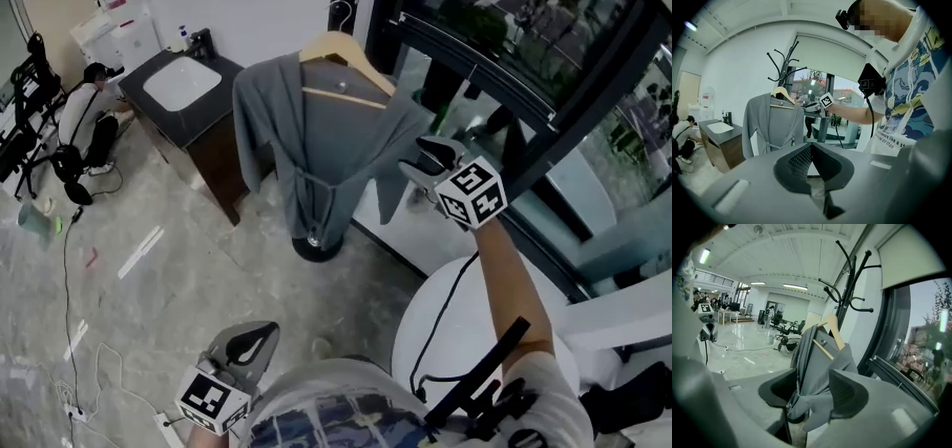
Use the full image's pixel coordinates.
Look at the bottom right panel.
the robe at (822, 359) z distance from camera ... 0.27 metres
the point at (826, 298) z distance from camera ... 3.55 metres
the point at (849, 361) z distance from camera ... 0.15 metres
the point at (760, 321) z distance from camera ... 4.03 metres
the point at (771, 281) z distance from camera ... 2.79 metres
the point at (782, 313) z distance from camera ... 4.35 metres
